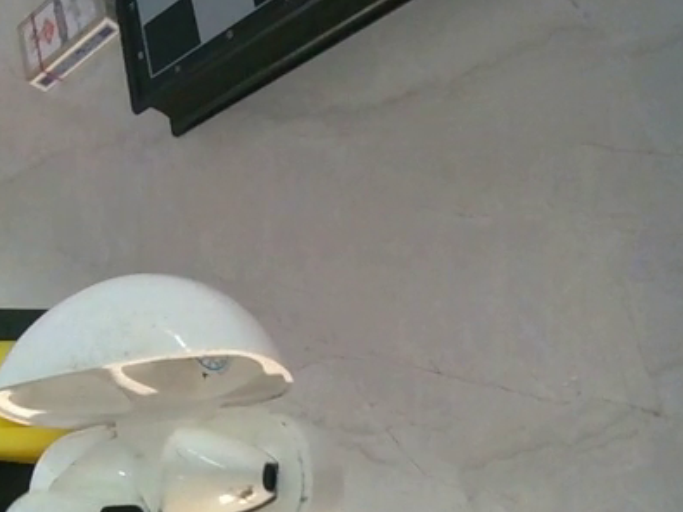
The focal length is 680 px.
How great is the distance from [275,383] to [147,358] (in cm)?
1.8

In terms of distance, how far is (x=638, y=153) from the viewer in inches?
12.91

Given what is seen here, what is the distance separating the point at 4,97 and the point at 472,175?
0.42 metres

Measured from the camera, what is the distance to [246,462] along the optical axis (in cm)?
8.7

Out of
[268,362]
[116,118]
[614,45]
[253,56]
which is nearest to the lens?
[268,362]

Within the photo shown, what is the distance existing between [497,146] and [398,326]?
0.338ft

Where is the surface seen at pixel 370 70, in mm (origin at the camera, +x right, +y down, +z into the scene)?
(16, -105, 402)

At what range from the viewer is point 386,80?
396 mm

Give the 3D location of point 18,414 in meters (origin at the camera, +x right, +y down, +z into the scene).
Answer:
(-0.050, 0.024, 0.099)

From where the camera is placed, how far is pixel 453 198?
0.36 metres

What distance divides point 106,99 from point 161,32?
0.10 meters

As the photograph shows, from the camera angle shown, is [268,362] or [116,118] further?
[116,118]

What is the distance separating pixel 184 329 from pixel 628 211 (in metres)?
0.28

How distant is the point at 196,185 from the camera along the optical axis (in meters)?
0.44

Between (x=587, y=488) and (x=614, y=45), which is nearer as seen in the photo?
(x=587, y=488)

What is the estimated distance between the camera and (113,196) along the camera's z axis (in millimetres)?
476

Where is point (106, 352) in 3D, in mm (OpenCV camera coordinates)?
(-31, 13, 86)

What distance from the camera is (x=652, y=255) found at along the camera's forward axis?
315mm

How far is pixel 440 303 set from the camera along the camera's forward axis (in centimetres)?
35.1

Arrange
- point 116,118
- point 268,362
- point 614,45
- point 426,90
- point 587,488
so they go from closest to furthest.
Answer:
point 268,362
point 587,488
point 614,45
point 426,90
point 116,118

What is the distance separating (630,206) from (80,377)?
0.944 feet

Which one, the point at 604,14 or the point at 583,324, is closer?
the point at 583,324

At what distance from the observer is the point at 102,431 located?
0.328 ft
